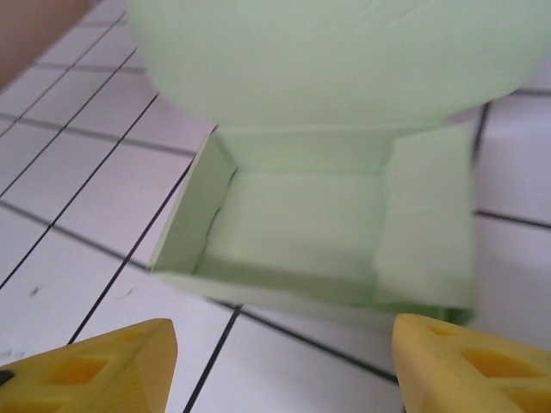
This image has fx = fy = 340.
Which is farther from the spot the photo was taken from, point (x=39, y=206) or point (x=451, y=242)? point (x=39, y=206)
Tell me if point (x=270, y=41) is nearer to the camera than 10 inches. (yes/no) yes
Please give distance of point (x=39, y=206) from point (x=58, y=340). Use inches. 5.7
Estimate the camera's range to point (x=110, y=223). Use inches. 10.7
